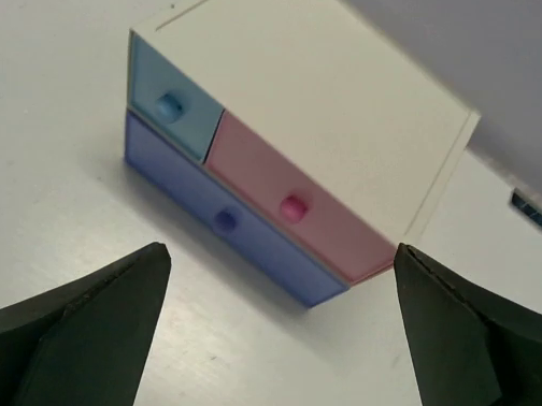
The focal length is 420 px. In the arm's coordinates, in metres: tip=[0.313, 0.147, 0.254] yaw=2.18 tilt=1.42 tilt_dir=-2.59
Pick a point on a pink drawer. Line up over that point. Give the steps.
Pink drawer: pixel (318, 222)
Going straight down, the gripper lands at: (178, 361)
Offset right in the image ~ 0.065 m
Offset up in the image ~ 0.080 m
Image right, in the arm's axes = (cos(yaw), sin(yaw)) = (cos(2.18), sin(2.18)) = (-0.572, 0.820)
Image up, in the arm's axes = (-sin(yaw), cos(yaw)) = (-0.820, -0.572)
Move = offset right * image right + offset up * image up = 0.065 * (-0.572, 0.820) + 0.080 * (-0.820, -0.572) = (-0.103, 0.008) m
New position = tip + move = (0.313, 0.147) + (-0.103, 0.008) = (0.210, 0.155) m
Distance to move = sqrt((-0.103)**2 + 0.008**2) = 0.103 m
Lined up to begin with (within 0.02 m)? 0.103 >= 0.02, so no
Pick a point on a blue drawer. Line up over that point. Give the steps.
Blue drawer: pixel (152, 156)
Going straight down, the gripper lands at: (178, 361)
Offset right in the image ~ -0.054 m
Offset up in the image ~ 0.153 m
Image right, in the arm's axes = (cos(yaw), sin(yaw)) = (cos(2.18), sin(2.18)) = (-0.572, 0.820)
Image up, in the arm's axes = (-sin(yaw), cos(yaw)) = (-0.820, -0.572)
Move = offset right * image right + offset up * image up = -0.054 * (-0.572, 0.820) + 0.153 * (-0.820, -0.572) = (-0.095, -0.132) m
New position = tip + move = (0.313, 0.147) + (-0.095, -0.132) = (0.218, 0.015) m
Distance to move = sqrt((-0.095)**2 + (-0.132)**2) = 0.163 m
Lined up to begin with (within 0.02 m)? 0.163 >= 0.02, so no
